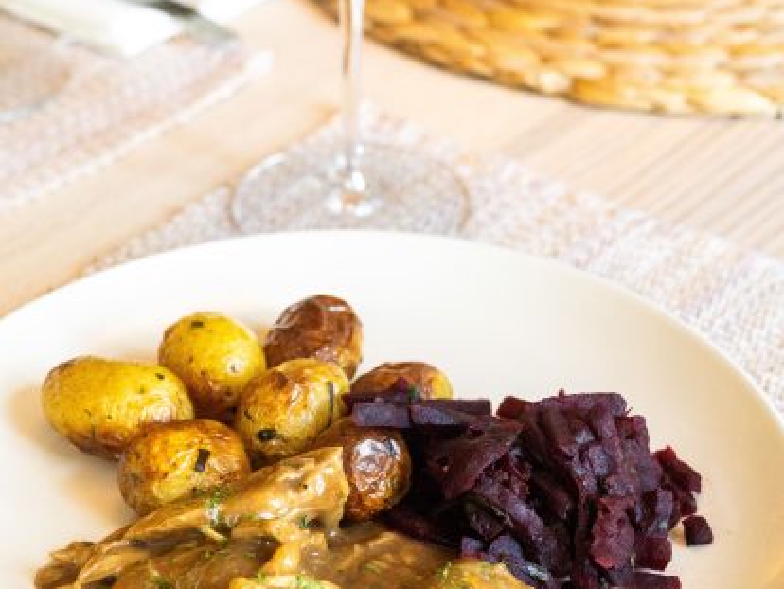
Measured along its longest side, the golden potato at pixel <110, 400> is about 0.05 m.
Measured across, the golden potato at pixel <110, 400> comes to 0.03 m.
